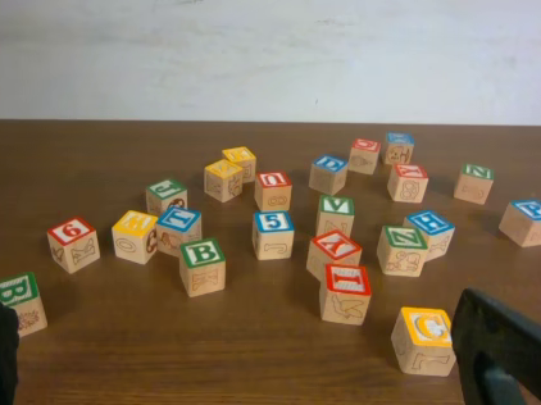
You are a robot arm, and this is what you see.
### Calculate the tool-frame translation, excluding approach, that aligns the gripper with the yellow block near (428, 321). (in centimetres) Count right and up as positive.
[+13.6, -13.4]

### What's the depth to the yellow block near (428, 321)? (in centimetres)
27.2

